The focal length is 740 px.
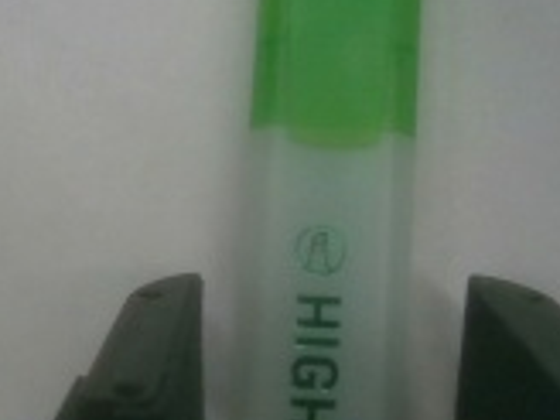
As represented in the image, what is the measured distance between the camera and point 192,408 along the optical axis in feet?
0.289

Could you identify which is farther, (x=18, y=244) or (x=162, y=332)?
(x=18, y=244)

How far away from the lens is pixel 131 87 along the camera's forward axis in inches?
4.94

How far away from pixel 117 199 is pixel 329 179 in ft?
0.120

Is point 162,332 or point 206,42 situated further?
point 206,42

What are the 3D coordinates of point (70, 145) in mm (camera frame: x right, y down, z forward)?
(-35, -11, 125)

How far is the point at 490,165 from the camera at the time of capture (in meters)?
0.123

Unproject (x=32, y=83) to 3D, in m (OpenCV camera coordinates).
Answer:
(-0.042, -0.021, 0.126)

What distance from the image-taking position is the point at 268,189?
0.112 m

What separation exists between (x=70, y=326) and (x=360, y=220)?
0.167ft

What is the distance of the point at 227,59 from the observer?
0.126 metres

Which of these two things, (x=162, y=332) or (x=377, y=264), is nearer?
(x=162, y=332)

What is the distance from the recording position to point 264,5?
4.56 inches

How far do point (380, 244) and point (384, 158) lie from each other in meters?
0.013

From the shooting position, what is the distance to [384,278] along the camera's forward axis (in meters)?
0.108

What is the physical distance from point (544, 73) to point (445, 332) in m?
0.045

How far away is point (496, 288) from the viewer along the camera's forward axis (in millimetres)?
91

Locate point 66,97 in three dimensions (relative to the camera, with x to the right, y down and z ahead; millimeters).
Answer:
(-36, -19, 126)

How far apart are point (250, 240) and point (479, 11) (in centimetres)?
5.3

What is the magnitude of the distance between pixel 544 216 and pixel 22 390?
90 millimetres

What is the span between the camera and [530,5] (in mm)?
126
